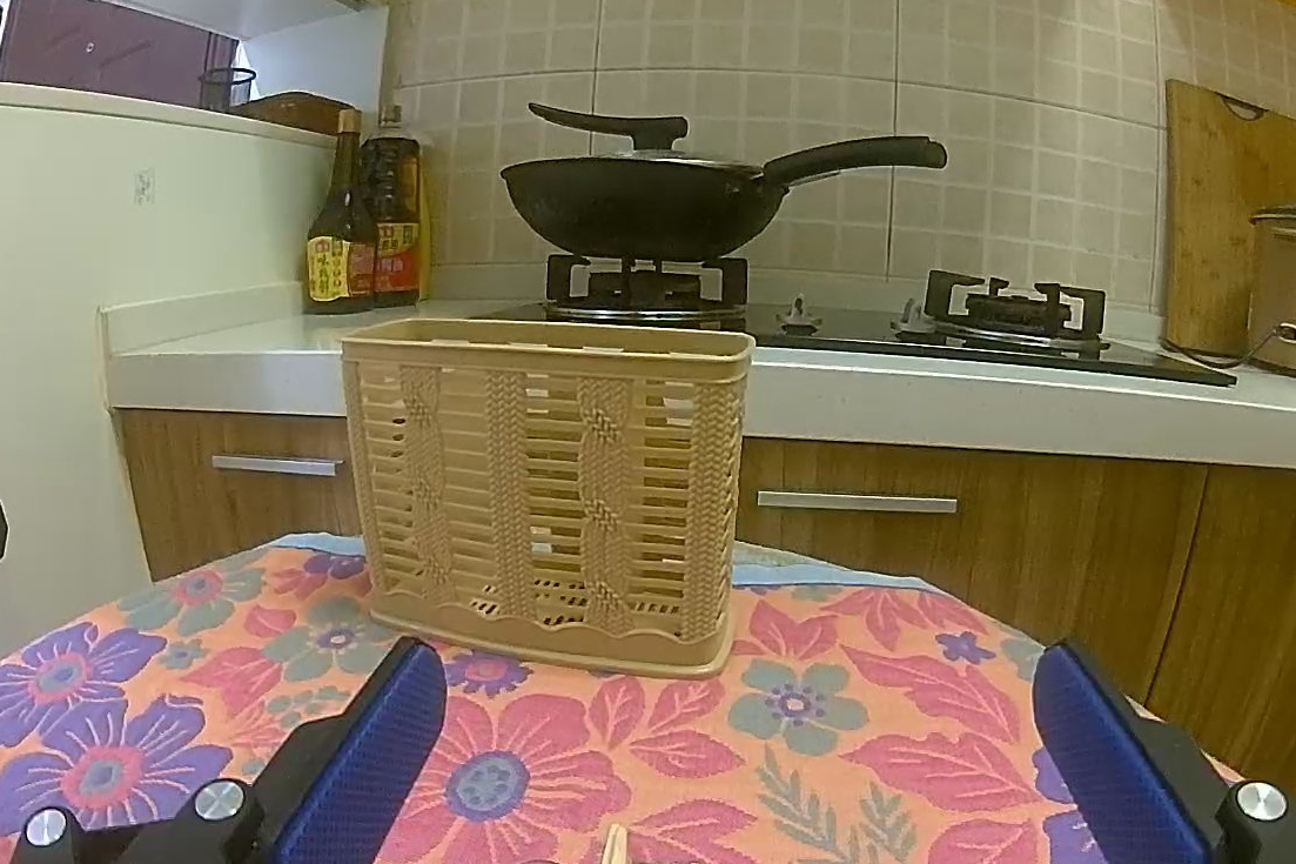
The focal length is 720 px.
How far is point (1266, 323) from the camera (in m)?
0.82
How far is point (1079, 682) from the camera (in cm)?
9.1
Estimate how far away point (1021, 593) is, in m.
0.55
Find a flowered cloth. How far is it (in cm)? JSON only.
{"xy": [845, 745], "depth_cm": 27.7}
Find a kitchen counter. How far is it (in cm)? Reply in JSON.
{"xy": [985, 392], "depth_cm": 48.5}
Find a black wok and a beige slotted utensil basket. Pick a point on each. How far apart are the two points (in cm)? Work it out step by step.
Black wok: pixel (657, 192), depth ≈ 65.4 cm
Beige slotted utensil basket: pixel (545, 479), depth ≈ 29.8 cm
Offset across the image ≈ 25.9 cm
Depth offset = 65.4 - 29.8 = 35.6 cm
Straight-line distance = √(offset across the image² + depth offset²) = √(25.9² + 35.6²) = 44.0 cm
